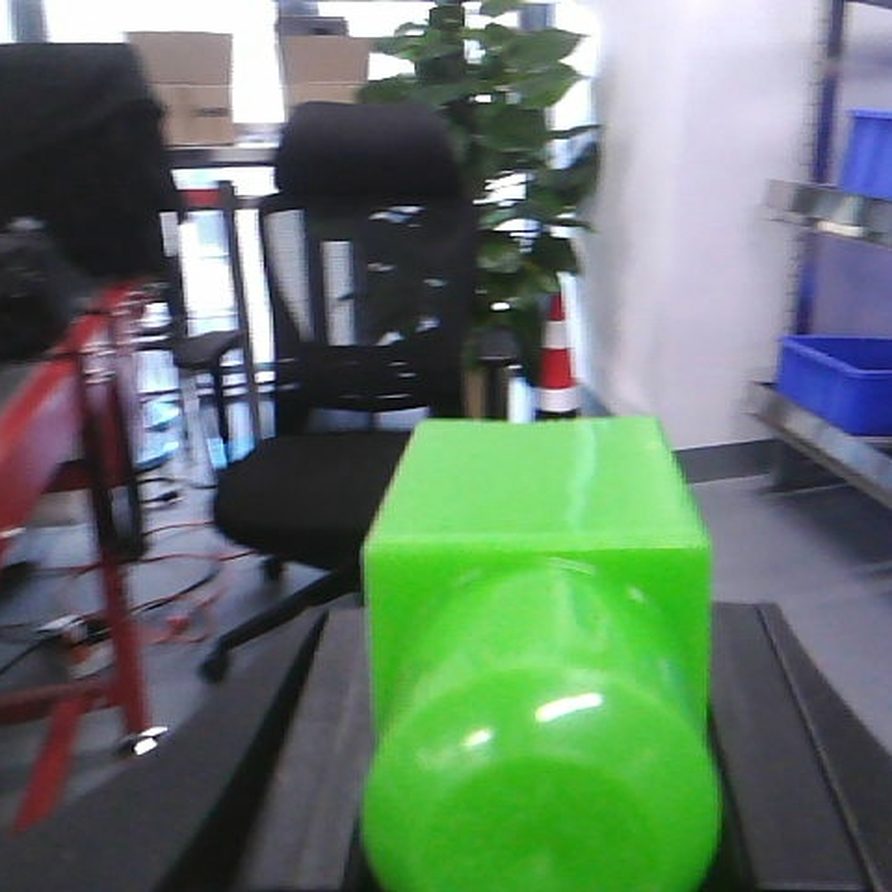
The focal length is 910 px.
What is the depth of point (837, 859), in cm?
7.0
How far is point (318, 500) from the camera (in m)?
1.616
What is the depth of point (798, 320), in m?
2.372
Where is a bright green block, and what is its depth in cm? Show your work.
Pixel: (537, 556)
Edge pixels: (370, 654), (708, 654)
Size in the image = 708 - 370 = 338 px
True size ≈ 3.2 cm
Distance = focal length × true size / size in the image = 910 × 3.2 / 338 = 8.6 cm
